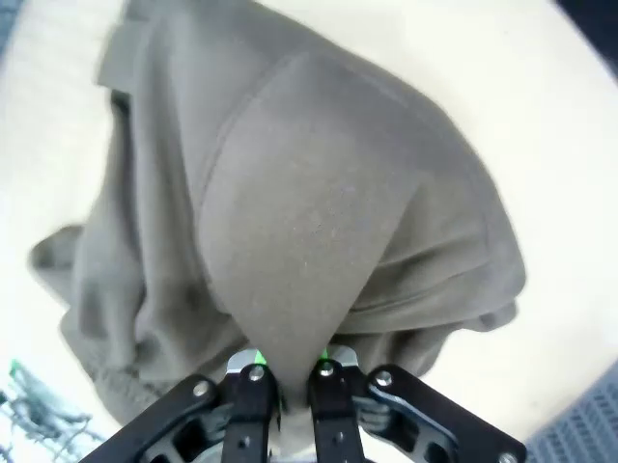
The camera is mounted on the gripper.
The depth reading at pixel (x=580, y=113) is 178 mm.
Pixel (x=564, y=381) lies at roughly 271 mm from the camera.
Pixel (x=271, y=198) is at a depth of 123 mm.
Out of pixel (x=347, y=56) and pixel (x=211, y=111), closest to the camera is pixel (x=211, y=111).
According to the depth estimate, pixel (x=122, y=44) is 169 mm from the camera.
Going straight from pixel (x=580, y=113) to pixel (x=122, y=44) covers 301 mm.
